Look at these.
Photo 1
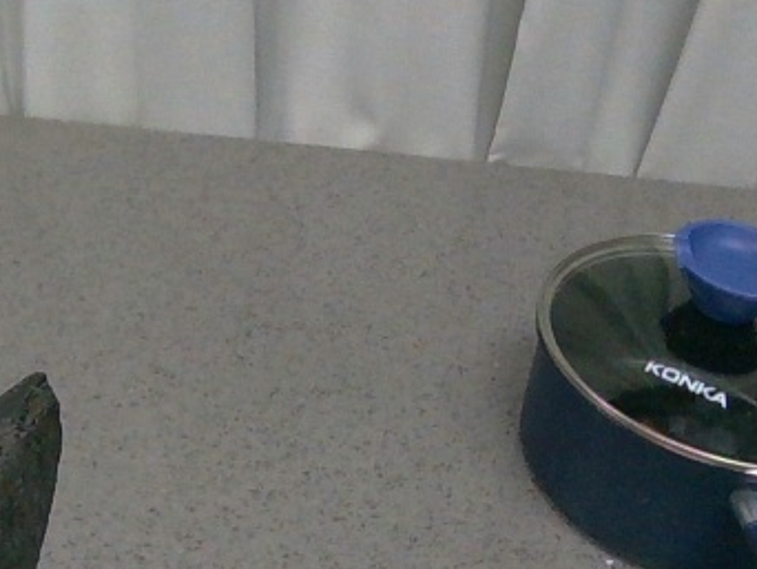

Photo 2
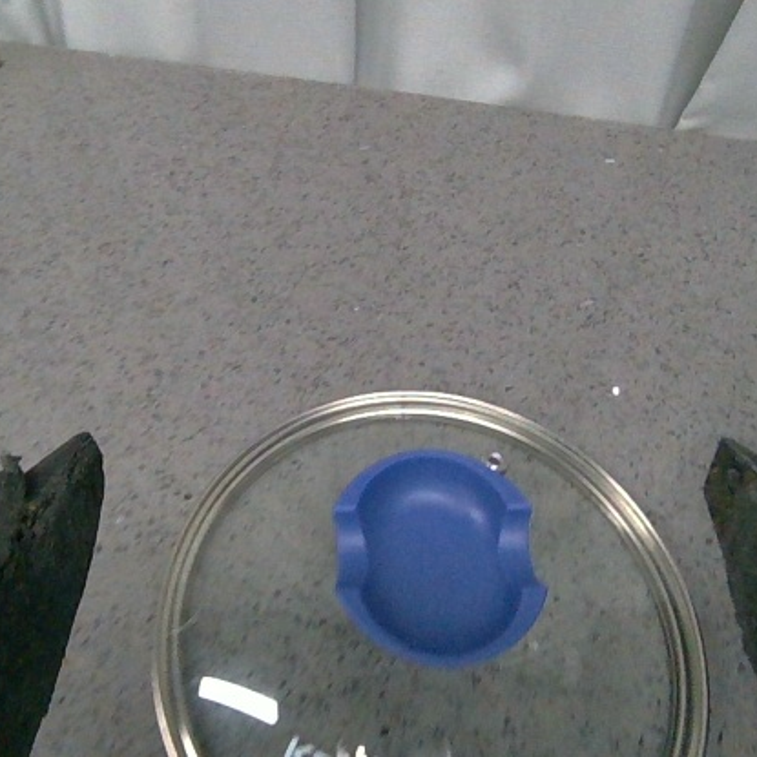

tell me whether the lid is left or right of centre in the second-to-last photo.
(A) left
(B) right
B
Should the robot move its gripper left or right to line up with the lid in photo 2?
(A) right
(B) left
B
